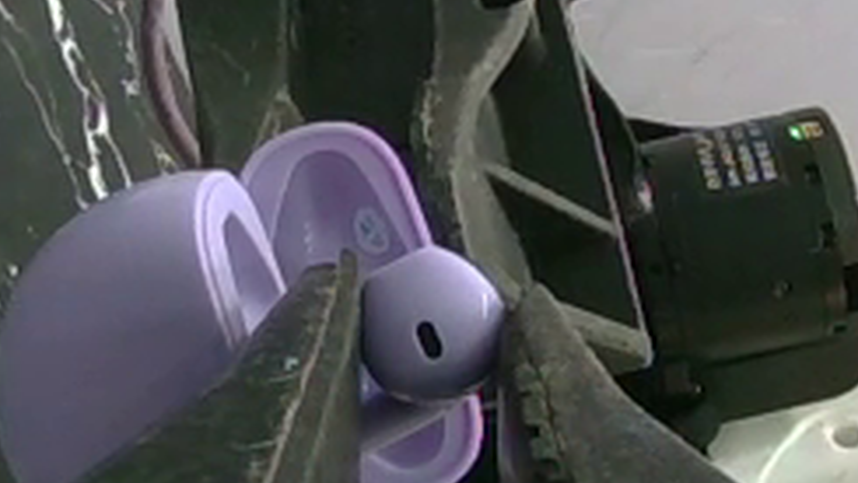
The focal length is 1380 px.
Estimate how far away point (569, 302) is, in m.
0.233
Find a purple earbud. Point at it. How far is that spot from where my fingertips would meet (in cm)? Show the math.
Where the fingertips would meet: at (427, 310), depth ≈ 14.9 cm
Purple earbud: at (425, 302), depth ≈ 13.9 cm
Forward = object depth - fingertip depth = 13.9 - 14.9 = -1.0 cm
Right of the fingertips ≈ 0.0 cm
Down from the fingertips ≈ -0.2 cm
Distance = √(forward² + right² + down²) = √((-1.0)² + 0.0² + (-0.2)²) = 1.0 cm
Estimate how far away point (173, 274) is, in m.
0.139
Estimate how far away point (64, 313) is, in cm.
14.1
